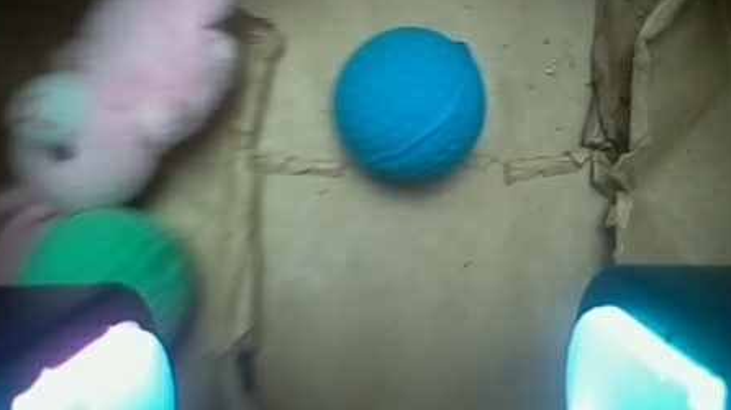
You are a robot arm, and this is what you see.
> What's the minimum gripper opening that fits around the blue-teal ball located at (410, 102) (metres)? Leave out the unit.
0.038
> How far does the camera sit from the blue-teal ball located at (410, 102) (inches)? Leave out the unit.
5.1
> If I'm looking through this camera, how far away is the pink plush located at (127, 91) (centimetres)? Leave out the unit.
13.2
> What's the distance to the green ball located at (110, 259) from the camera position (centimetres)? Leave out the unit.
12.3
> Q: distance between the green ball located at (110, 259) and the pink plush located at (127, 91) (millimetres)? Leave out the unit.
40
